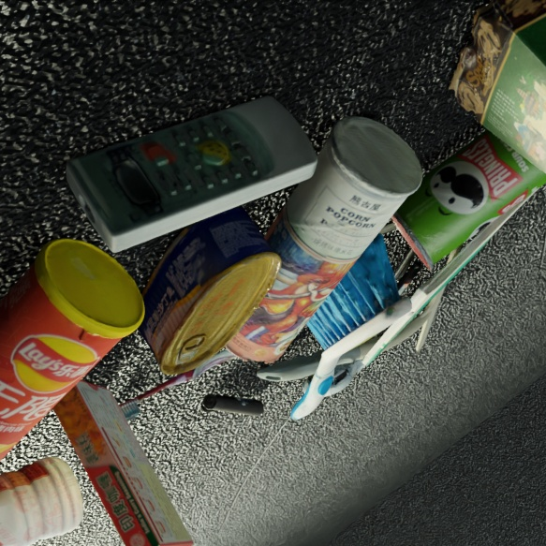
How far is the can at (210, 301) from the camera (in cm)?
63.3
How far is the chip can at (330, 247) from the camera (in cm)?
65.1
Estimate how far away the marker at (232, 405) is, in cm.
97.6
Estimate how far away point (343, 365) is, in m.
1.077
